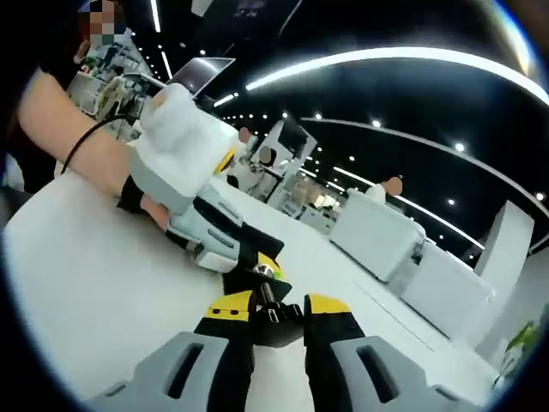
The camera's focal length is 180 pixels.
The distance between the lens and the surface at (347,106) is 3.0 m.
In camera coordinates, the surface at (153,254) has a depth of 0.1 m.
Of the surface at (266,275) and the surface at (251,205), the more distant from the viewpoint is the surface at (251,205).
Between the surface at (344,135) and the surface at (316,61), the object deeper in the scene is the surface at (344,135).
